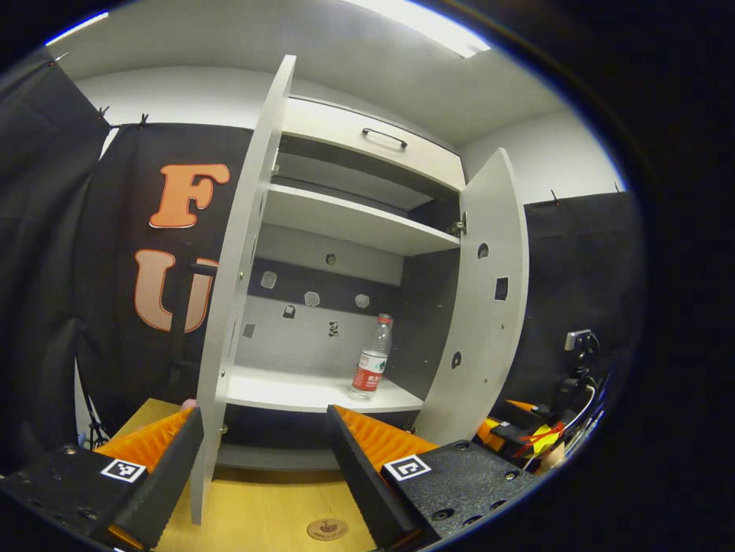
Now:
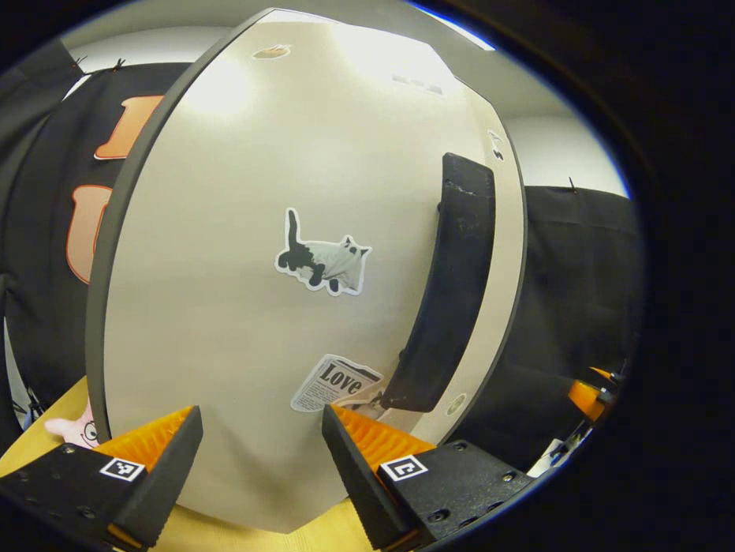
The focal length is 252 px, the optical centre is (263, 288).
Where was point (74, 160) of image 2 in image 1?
[128, 223]
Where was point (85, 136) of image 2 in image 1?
[134, 199]
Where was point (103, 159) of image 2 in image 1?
[159, 227]
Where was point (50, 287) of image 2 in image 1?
[119, 329]
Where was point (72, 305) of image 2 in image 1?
[139, 343]
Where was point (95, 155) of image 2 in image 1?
[150, 223]
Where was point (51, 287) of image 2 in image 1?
[119, 328]
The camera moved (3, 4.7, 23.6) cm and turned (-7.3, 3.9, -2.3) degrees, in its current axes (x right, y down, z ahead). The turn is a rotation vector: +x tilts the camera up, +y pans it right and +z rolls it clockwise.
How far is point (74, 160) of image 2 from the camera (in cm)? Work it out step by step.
Same point in image 1: (128, 223)
Lens distortion: too large to triangulate
Estimated depth ≈ 48.9 cm
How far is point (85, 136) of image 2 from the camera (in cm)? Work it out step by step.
Same point in image 1: (134, 199)
Lens distortion: too large to triangulate
Estimated depth ≈ 48.5 cm
